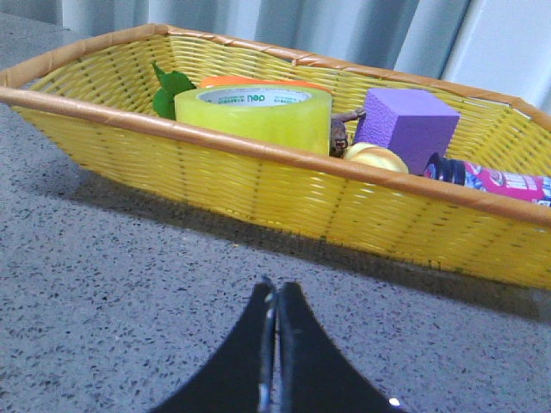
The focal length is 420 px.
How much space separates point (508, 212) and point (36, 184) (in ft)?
0.874

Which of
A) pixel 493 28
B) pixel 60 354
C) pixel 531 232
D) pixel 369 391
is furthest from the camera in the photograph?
pixel 493 28

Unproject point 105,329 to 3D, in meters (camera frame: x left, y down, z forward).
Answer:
(0.075, 0.057, 0.183)

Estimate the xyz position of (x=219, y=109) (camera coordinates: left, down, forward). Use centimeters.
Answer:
(3.6, -5.4, 25.7)

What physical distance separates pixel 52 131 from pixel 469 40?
1.745 ft

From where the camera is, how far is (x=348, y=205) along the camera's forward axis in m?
0.226

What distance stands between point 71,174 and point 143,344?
0.152 metres

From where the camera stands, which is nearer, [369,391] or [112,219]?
[369,391]

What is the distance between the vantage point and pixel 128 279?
21.1 cm

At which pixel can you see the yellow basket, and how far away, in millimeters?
(257, 194), 239 millimeters

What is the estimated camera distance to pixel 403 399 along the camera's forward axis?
181mm

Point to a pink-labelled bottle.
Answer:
(494,181)

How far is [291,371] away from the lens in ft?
0.252

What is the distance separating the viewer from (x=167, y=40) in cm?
45.0

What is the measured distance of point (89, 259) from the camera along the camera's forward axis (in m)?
0.217

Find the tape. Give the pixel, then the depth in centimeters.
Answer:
(254, 117), 25.1 centimeters

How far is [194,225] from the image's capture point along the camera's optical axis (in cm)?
25.9

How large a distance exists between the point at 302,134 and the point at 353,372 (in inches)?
8.14

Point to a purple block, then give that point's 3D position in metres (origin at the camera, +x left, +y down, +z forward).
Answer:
(408, 127), at (-0.106, -0.057, 0.345)

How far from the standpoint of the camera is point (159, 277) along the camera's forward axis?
0.706 feet

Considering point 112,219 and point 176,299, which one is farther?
point 112,219
